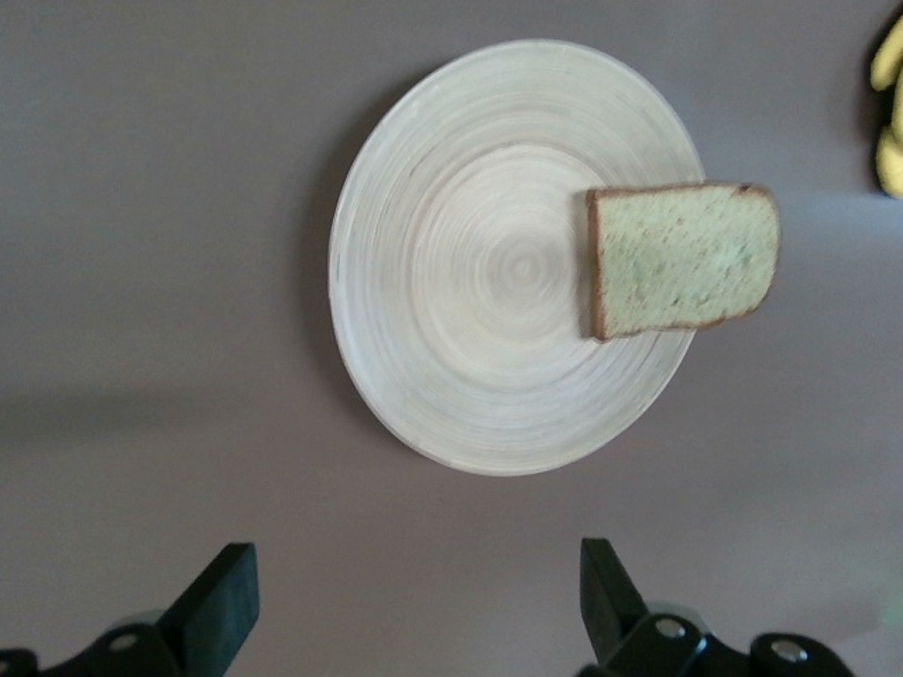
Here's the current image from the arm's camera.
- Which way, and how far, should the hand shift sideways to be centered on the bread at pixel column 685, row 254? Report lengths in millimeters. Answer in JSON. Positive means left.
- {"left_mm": -184}
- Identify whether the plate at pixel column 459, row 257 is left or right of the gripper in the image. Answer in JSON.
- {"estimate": "right"}
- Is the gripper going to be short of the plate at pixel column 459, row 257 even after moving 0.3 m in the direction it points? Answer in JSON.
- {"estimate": false}
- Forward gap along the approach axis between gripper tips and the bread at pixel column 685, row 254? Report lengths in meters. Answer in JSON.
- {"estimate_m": 0.260}
